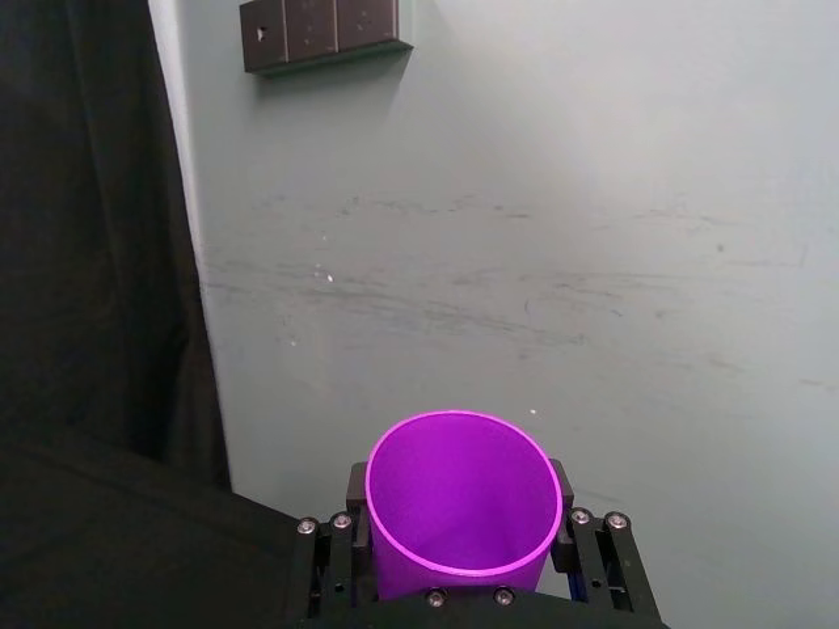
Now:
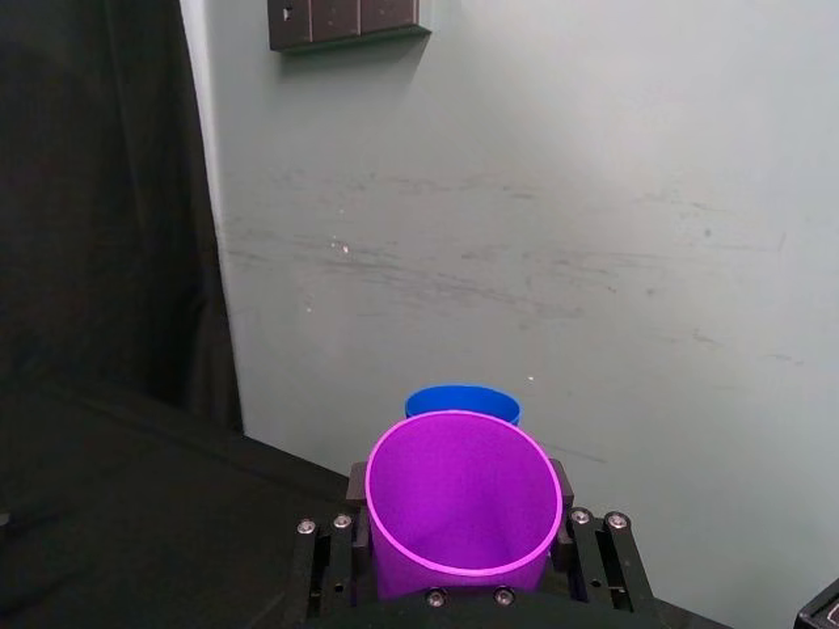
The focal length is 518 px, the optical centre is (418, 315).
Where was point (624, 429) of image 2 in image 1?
[638, 465]
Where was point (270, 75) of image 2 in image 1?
[247, 99]
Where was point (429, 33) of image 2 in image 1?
[410, 48]
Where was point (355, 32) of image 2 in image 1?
[333, 49]
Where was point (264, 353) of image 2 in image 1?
[248, 390]
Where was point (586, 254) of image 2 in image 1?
[588, 276]
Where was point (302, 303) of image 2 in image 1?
[286, 336]
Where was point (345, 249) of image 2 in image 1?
[329, 278]
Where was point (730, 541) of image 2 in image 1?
[765, 590]
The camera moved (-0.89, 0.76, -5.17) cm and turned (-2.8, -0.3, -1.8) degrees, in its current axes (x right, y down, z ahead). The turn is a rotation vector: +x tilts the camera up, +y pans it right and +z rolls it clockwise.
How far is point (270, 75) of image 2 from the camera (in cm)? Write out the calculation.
Match in image 1: (247, 99)
Lens distortion: small
Corrected for the turn = (247, 99) rotated by (2.8, 0.3, 1.8) degrees = (254, 64)
Disparity in x = 254 − 270 = -16 px
Pixels from centre = 254 − 418 = -164 px
Depth = (focal length × move right − pixels from centre × move ahead) ÷ disparity = (518 × (-0.89) − (-164) × (-5.17)) ÷ (-16) = (-461.02 − 847.88) ÷ (-16) = -1308.9 ÷ (-16) = 81.8 cm
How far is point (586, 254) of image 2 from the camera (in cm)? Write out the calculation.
Match in image 1: (588, 276)
Lens distortion: small
Corrected for the turn = (588, 276) rotated by (2.8, 0.3, 1.8) degrees = (593, 256)
Disparity in x = 593 − 586 = 7 px, too small to triangulate
Estimated depth ≈ 61.7 cm
